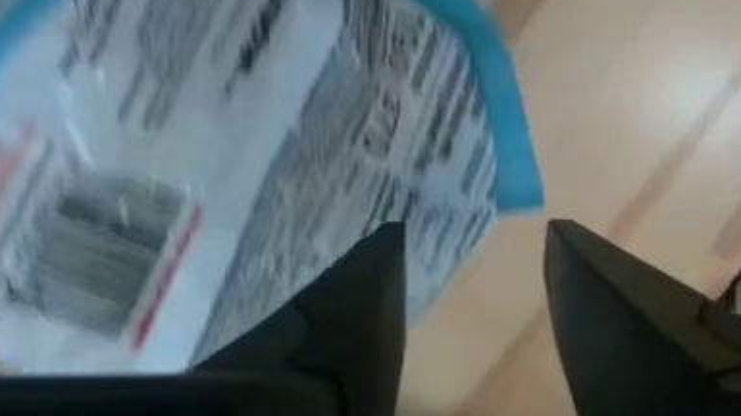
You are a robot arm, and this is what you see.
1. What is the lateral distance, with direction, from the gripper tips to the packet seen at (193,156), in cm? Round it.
left: 5
